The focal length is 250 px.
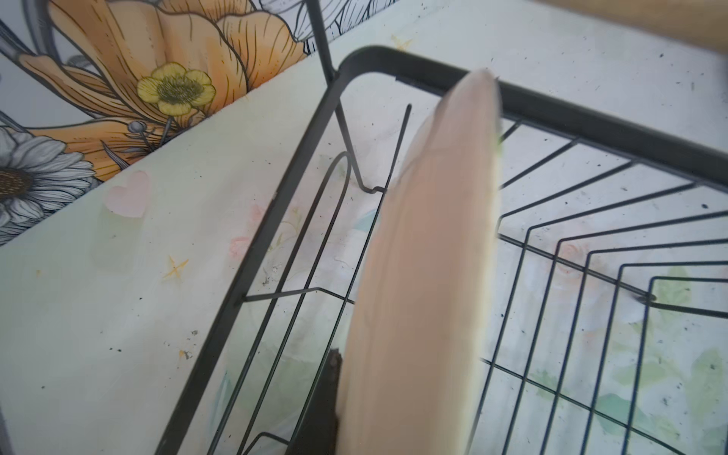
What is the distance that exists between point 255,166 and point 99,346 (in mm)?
224

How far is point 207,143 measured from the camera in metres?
0.280

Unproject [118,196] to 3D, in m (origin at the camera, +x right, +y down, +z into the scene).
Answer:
(-0.255, -0.022, 0.275)

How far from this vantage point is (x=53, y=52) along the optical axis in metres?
0.176

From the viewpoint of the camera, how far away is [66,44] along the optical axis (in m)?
0.176

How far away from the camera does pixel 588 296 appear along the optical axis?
23.2 centimetres

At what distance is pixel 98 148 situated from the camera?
0.816 ft

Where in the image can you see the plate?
(425, 276)

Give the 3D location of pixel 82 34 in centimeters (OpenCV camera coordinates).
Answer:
(-18.9, -12.0, 17.6)

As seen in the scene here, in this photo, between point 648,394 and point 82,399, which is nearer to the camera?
point 648,394

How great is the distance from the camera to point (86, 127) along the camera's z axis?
0.745 feet

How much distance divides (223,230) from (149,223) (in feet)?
0.265

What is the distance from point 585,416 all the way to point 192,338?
0.359 meters

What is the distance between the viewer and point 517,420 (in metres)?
0.219

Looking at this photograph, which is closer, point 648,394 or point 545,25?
point 648,394

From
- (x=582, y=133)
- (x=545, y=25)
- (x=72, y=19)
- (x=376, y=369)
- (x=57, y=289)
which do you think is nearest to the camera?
(x=376, y=369)

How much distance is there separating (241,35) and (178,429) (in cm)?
27.7

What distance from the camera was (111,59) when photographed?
0.197 metres
